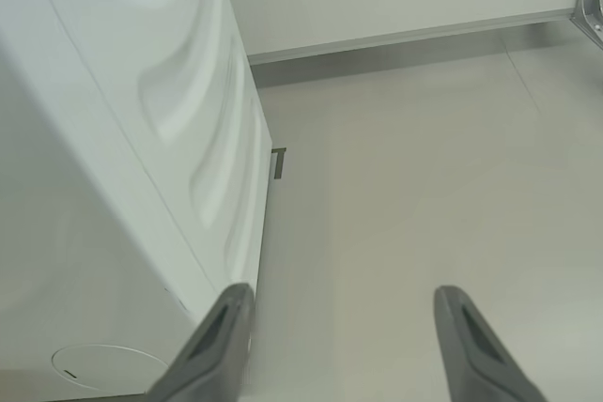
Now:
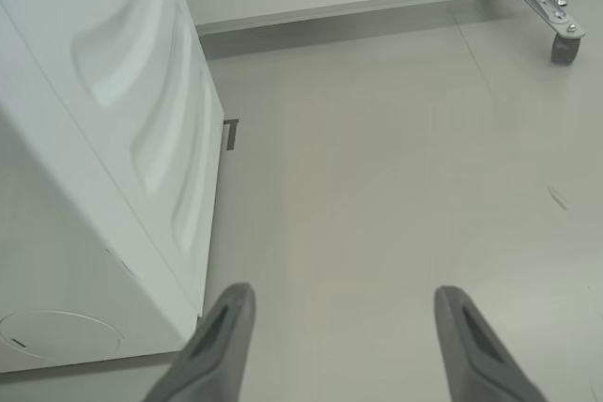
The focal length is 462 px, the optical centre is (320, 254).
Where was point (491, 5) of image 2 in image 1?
[542, 31]
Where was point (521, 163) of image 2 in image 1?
[580, 196]
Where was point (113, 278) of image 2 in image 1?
[168, 313]
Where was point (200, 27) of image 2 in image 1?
[251, 57]
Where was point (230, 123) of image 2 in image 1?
[278, 152]
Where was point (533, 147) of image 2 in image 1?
[591, 179]
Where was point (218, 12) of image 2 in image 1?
[271, 43]
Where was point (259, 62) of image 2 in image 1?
[306, 91]
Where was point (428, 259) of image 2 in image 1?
[483, 296]
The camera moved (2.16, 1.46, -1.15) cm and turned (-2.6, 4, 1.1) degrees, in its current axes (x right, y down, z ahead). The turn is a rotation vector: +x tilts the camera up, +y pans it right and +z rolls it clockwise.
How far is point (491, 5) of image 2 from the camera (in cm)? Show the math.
In image 1: (542, 31)
Lens distortion: small
Corrected for the turn = (542, 31) rotated by (2.6, -4, -1.1) degrees = (504, 8)
Parallax in x = 504 − 491 = 13 px
Pixels from centre = 504 − 320 = 184 px
Depth = (focal length × move right − pixels from centre × move ahead) ÷ parallax = (462 × 2.16 − 184 × (-1.15)) ÷ 13 = (997.92 − (-211.6)) ÷ 13 = 1209.52 ÷ 13 = 93.0 cm
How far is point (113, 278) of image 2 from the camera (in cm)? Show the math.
In image 1: (168, 313)
Lens distortion: small
Corrected for the turn = (168, 313) rotated by (2.6, -4, -1.1) degrees = (133, 296)
Parallax in x = 133 − 113 = 20 px
Pixels from centre = 133 − 320 = -187 px
Depth = (focal length × move right − pixels from centre × move ahead) ÷ parallax = (462 × 2.16 − (-187) × (-1.15)) ÷ 20 = (997.92 − 215.05) ÷ 20 = 782.87 ÷ 20 = 39.1 cm
